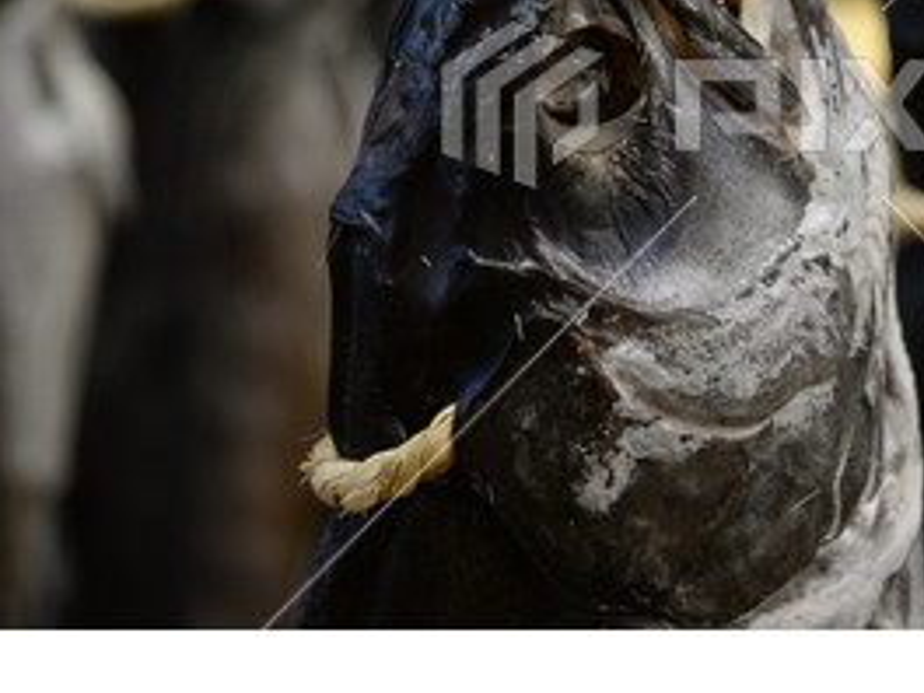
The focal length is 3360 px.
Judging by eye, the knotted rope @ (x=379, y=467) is 641 mm from the camera.
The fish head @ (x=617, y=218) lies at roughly 643 mm from the camera.
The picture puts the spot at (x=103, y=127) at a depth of 1121 mm.
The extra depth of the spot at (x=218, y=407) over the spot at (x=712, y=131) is 447 mm.
